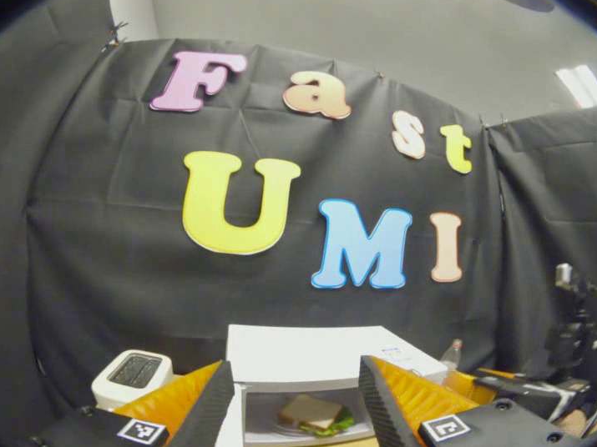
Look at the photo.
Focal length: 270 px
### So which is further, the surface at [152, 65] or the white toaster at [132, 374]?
The surface at [152, 65]

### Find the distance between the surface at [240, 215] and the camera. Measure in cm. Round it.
~77 centimeters

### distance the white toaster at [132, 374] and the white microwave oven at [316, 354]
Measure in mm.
~392 millimeters

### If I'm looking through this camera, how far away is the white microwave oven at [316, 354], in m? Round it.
~0.47 meters

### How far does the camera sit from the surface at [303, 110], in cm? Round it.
~89 centimeters

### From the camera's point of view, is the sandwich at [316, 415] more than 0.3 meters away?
Yes

